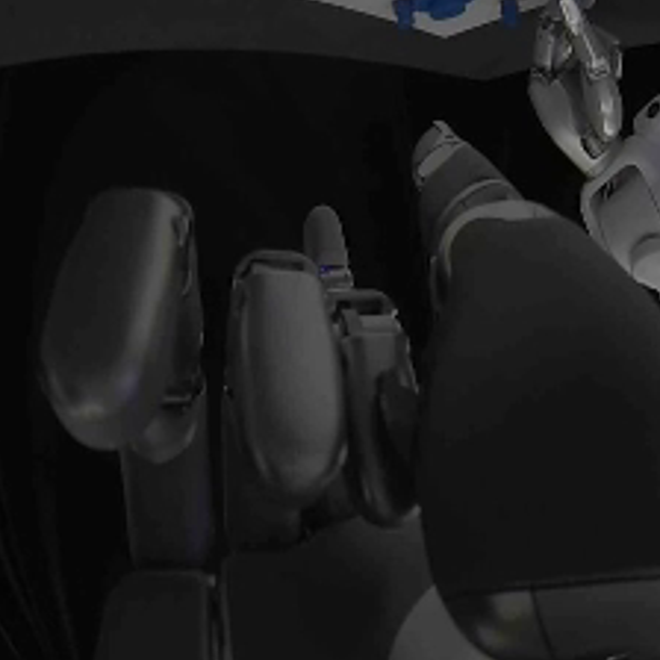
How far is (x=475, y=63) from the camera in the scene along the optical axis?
601 mm

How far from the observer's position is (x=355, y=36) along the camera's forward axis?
0.404 metres

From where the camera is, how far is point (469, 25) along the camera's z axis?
0.400m

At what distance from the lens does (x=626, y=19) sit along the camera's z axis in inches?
14.87

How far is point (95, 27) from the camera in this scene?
0.251 meters

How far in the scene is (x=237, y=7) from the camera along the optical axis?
287 millimetres

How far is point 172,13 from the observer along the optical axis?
0.268m
